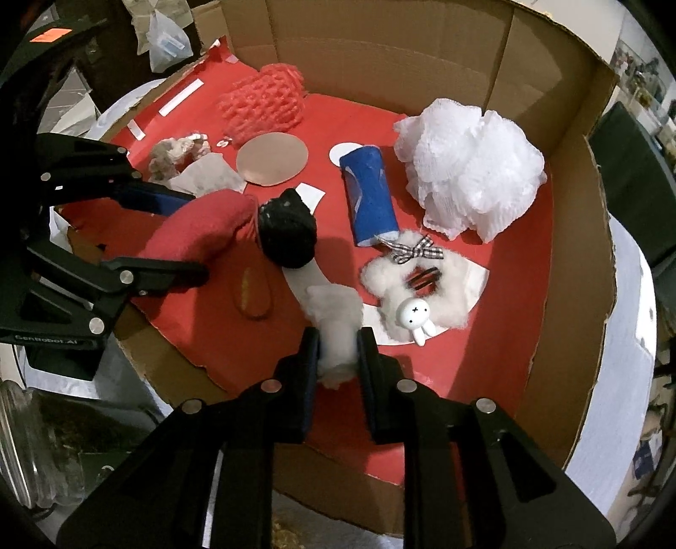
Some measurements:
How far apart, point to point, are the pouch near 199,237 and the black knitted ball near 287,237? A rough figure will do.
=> ~2 inches
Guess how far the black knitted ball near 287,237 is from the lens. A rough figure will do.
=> ~5 inches
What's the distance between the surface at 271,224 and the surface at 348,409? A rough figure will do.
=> ~4 inches
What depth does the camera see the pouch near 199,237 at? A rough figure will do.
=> ~5 inches
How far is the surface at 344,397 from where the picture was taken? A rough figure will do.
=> ~5 inches
